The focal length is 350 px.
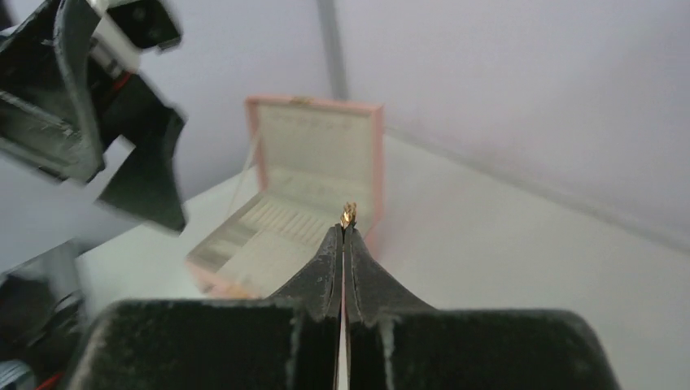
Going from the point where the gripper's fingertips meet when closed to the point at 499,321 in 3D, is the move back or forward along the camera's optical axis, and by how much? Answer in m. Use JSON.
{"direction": "back", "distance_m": 0.117}

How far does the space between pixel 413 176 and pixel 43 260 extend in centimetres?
75.0

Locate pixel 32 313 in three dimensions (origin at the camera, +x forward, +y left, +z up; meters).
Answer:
(0.424, 0.386, -0.144)

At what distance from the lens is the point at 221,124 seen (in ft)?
2.626

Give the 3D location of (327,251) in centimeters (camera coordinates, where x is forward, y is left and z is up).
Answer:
(11.2, 0.7, -1.8)

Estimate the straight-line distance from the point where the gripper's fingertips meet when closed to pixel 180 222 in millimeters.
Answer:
159

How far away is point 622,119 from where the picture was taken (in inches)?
19.30

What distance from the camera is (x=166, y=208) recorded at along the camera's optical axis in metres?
0.258

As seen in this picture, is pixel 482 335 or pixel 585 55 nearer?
pixel 482 335

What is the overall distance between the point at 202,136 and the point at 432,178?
0.514 meters

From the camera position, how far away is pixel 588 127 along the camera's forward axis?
0.530 meters

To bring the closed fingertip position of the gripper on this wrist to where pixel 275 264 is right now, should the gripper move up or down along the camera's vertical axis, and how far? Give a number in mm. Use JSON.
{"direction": "down", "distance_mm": 78}

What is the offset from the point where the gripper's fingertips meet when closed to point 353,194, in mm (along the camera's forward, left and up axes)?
(383, -10, 18)

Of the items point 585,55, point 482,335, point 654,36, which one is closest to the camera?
point 482,335

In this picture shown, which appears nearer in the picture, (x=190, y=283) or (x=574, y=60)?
(x=574, y=60)

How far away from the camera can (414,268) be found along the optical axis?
541 millimetres

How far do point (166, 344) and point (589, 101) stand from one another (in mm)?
628

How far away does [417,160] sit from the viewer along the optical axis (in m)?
0.775

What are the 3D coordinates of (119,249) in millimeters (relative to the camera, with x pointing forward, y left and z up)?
(676, 445, -105)

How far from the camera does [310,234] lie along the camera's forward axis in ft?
1.742

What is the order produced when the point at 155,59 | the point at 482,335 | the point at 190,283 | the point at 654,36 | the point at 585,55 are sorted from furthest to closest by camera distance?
the point at 155,59, the point at 190,283, the point at 585,55, the point at 654,36, the point at 482,335

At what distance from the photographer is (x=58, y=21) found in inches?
7.26

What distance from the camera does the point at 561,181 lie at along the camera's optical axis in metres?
0.607

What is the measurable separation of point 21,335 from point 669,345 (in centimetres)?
76.1

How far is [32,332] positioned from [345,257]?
20.39 inches

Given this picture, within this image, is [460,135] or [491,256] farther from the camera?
[460,135]

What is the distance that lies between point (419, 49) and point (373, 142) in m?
0.354
